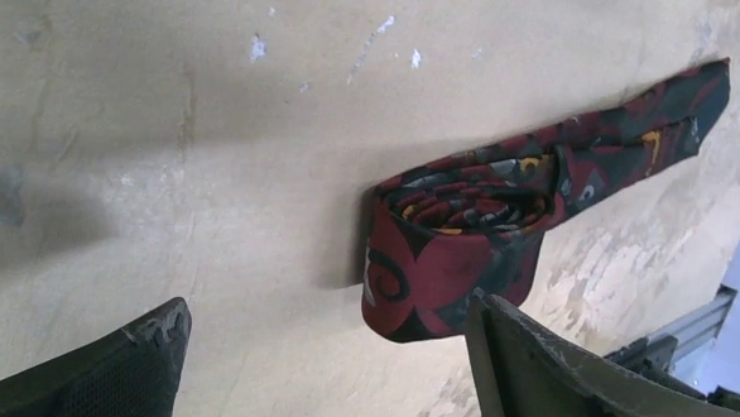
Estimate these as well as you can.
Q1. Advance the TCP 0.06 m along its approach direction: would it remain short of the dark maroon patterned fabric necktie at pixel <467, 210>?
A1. Yes

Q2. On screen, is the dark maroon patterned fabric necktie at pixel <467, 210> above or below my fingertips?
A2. Above

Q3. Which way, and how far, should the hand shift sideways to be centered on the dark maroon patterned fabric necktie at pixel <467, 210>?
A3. 0.052 m right

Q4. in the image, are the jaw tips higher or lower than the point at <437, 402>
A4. Higher

